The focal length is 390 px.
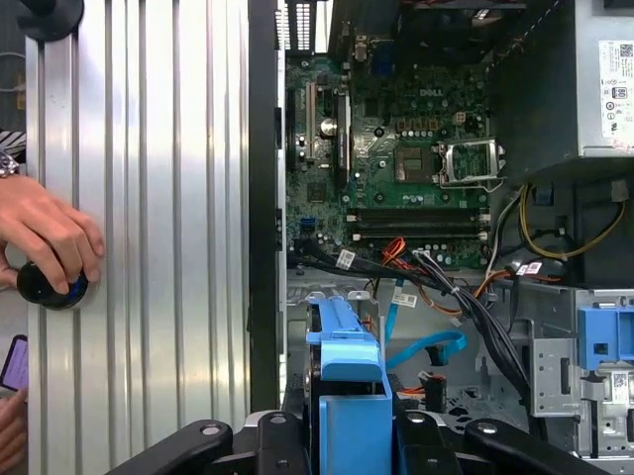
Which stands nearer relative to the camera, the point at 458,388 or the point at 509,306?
the point at 509,306

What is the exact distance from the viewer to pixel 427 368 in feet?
1.510

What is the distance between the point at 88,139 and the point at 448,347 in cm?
44.7

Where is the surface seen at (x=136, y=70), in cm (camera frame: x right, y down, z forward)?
(-21.1, -20.2, 46.0)

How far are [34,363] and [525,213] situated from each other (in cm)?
60.0

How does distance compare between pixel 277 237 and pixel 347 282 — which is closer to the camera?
pixel 277 237

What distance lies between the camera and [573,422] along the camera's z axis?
0.308 m

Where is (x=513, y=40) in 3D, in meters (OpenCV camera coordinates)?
(0.203, -0.206, 0.397)

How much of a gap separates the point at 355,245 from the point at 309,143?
0.123 m

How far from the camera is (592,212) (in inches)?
17.03

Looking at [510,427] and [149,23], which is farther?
[149,23]

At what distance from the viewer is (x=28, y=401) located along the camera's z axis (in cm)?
46.4

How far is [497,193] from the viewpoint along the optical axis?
0.459m

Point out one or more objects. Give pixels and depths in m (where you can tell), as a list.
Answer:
- thin flat light-blue cable (453, 338)
- blue plastic carrier (347, 346): 0.119 m

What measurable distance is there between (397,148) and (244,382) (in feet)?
1.058

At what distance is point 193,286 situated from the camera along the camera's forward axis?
45.8 cm

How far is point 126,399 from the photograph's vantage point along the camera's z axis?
0.455 metres

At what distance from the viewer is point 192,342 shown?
45.7 cm
